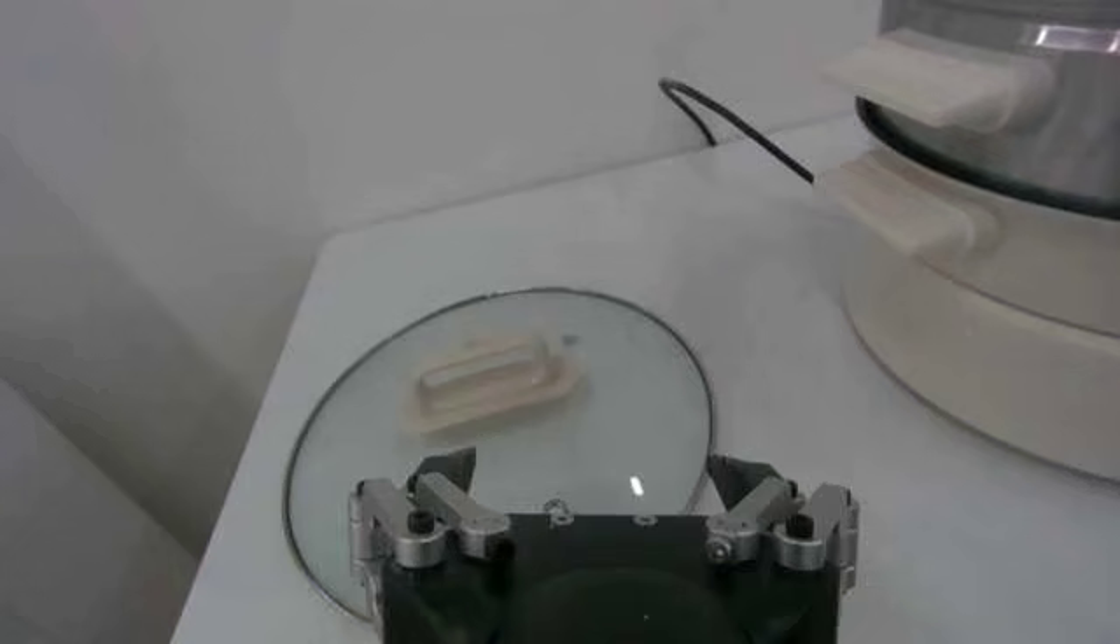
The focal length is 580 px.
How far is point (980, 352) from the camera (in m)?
0.289
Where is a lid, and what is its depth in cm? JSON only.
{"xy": [543, 377], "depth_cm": 35.6}
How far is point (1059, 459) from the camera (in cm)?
28.7
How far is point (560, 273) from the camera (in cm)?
51.0
